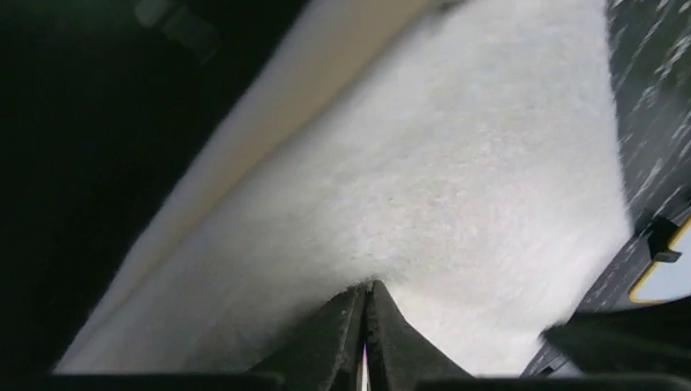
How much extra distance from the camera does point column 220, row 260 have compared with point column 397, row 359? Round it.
Something like 2 centimetres.
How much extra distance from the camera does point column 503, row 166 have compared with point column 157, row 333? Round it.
Something like 6 centimetres.
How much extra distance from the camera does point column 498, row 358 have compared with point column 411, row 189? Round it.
Something like 12 centimetres.
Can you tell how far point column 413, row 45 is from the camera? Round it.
About 11 centimetres from the camera.
